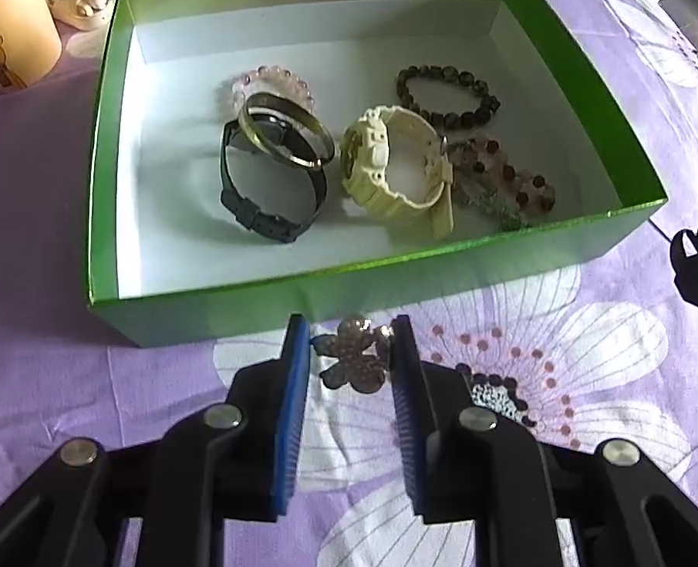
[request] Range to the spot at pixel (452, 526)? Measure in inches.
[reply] Roughly 8.4 inches.
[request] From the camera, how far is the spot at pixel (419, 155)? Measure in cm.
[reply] Roughly 28.3 centimetres.
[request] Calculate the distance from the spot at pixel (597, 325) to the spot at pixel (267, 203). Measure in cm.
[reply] Roughly 21.0 centimetres.
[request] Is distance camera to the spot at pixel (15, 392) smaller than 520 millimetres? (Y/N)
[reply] Y.
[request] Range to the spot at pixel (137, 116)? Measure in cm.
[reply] Roughly 27.1 centimetres.
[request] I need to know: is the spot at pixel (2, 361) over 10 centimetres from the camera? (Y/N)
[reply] Y.
